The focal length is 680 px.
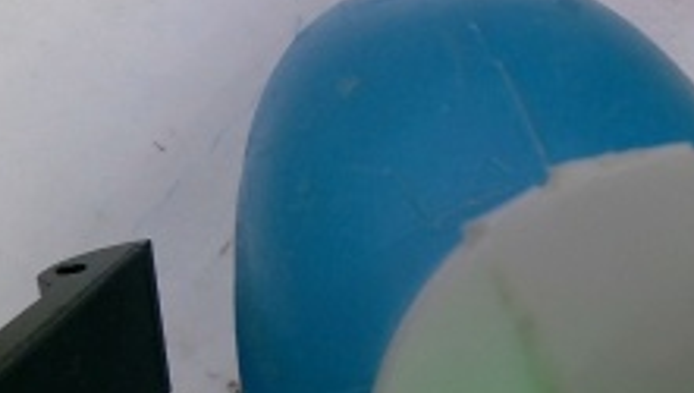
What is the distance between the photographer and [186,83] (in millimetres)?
236

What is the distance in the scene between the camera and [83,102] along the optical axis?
236 millimetres

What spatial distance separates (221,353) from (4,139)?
99 millimetres

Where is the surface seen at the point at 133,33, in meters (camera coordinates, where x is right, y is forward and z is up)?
(-0.070, 0.240, 0.054)

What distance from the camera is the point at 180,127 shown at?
232 millimetres

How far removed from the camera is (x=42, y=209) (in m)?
0.228

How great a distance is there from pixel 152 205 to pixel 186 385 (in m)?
0.058

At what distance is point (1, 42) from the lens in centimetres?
24.1

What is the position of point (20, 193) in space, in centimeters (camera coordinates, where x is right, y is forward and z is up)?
(-10.4, 23.0, 0.0)

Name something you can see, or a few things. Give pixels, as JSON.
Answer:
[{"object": "blue white-capped bottle", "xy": [425, 240]}]

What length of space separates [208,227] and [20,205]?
60mm

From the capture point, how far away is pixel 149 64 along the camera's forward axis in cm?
23.7

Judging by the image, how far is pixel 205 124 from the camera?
0.232 meters

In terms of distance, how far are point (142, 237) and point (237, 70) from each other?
63mm

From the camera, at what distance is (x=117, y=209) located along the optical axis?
0.227 metres
